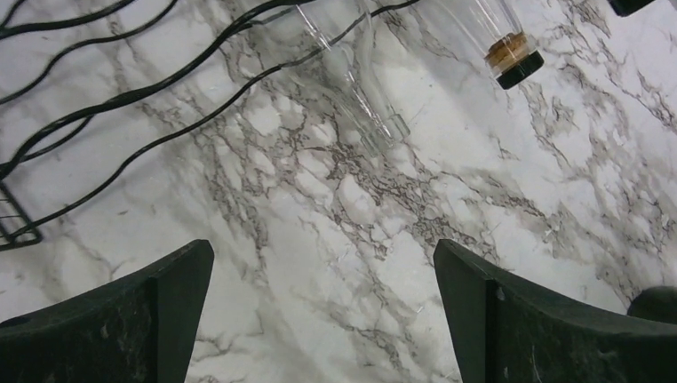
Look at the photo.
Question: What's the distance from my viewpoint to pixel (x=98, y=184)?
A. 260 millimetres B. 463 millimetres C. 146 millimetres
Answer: A. 260 millimetres

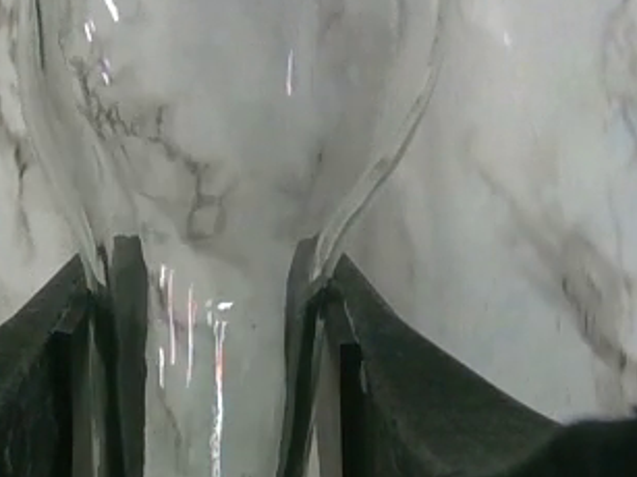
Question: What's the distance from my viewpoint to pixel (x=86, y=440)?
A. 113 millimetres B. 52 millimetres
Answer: A. 113 millimetres

